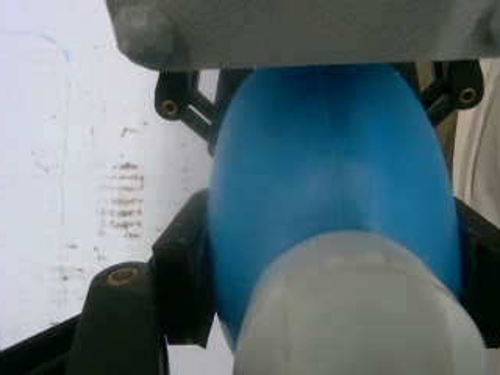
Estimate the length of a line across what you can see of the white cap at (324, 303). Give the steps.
True size ≈ 3.4 cm
Endpoints: (250, 303), (458, 303)
Apparent size = 458 - 250 = 208 px
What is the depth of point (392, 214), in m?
0.069
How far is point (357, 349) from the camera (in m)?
0.048
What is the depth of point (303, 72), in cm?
7.4
